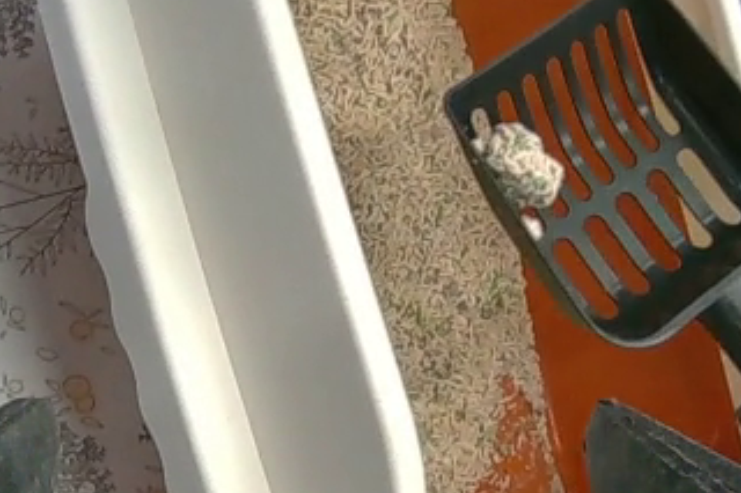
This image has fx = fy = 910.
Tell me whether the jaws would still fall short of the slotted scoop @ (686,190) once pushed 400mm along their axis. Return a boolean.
False

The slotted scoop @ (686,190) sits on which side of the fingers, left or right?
right

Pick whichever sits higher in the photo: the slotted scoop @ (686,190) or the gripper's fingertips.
The slotted scoop @ (686,190)

